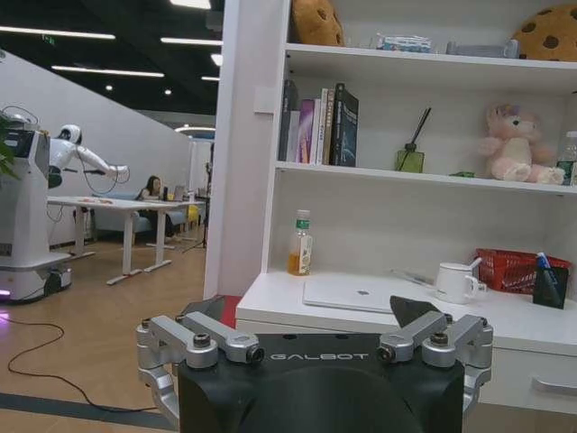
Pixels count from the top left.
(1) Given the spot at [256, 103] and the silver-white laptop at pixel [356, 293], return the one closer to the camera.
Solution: the silver-white laptop at pixel [356, 293]
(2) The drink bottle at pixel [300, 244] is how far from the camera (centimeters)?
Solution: 107.3 cm
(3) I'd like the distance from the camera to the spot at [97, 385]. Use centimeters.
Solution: 167.6 cm
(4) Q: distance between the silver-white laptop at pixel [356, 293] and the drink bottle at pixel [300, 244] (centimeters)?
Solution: 25.1 cm
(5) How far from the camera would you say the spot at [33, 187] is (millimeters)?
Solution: 2556 mm
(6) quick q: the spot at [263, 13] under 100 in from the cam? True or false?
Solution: true
